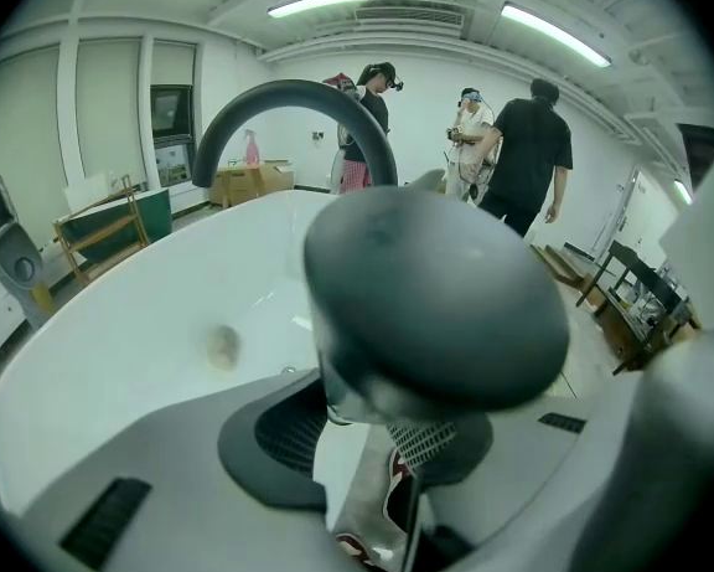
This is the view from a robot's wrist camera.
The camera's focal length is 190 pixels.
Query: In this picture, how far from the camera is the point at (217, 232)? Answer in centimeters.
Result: ~60.1 centimeters
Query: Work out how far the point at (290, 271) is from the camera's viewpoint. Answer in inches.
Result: ~40.6 inches
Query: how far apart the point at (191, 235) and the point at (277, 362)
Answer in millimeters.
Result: ~569 millimeters
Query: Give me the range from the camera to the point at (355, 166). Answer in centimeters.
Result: ~129.8 centimeters
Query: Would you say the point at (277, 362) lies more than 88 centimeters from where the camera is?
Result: No
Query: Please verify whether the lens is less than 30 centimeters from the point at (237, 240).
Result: No
